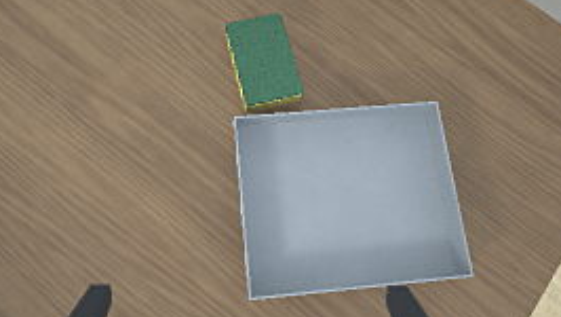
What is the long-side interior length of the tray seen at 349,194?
0.197 m

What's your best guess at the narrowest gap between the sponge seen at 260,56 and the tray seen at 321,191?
0.011 m

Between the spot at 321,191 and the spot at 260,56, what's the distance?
0.147 m

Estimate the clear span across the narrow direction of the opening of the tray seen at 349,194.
0.161 m

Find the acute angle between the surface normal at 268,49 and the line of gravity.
0°

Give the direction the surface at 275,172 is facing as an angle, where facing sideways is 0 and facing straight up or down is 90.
90°

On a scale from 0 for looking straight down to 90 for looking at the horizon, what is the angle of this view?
13°

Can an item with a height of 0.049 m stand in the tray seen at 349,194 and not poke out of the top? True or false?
False

